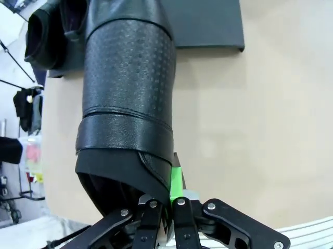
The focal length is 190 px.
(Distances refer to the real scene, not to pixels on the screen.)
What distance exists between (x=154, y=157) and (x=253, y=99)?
0.306 meters

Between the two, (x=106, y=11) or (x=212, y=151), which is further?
(x=212, y=151)

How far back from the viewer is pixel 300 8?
0.330 m

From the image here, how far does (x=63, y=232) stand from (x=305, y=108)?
1.896 m

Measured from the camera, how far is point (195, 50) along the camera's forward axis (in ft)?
1.261

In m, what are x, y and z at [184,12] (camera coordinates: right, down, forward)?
(0.034, -0.221, 0.315)

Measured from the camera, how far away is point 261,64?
0.350 metres

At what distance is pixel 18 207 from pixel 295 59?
2696 millimetres

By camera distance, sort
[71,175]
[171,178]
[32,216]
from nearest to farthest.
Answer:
[171,178]
[71,175]
[32,216]

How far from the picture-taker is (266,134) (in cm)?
33.6

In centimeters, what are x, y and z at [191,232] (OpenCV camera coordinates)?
(1.2, 5.1, 8.3)

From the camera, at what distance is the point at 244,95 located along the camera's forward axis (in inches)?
13.91

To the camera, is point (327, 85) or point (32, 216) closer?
point (327, 85)

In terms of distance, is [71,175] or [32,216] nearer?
[71,175]

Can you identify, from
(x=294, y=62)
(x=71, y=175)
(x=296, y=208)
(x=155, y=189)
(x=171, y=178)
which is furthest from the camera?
(x=71, y=175)

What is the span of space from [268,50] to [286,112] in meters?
0.141

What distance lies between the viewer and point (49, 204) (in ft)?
1.433

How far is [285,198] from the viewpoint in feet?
1.023

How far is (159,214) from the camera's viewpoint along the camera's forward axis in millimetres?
99

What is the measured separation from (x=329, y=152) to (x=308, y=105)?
11.5 centimetres

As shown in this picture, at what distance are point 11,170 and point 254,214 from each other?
243.9cm

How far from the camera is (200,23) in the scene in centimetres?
31.2

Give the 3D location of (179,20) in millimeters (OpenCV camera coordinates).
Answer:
(25, -204, 320)
